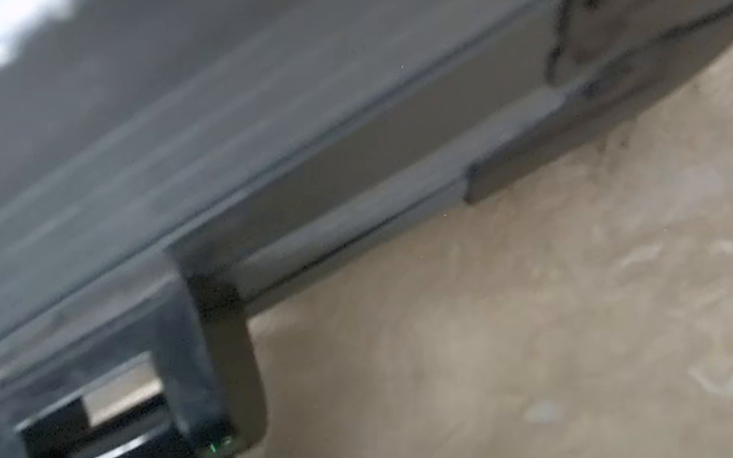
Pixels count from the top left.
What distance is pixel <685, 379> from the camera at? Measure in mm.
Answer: Depth: 106 millimetres.
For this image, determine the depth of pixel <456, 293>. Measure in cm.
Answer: About 11.4 centimetres from the camera.
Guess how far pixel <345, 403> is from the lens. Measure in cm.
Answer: About 11.5 centimetres.
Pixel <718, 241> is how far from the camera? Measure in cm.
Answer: 10.8 centimetres or so.
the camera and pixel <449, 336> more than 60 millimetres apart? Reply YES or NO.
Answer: YES
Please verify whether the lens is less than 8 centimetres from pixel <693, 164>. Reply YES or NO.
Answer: NO
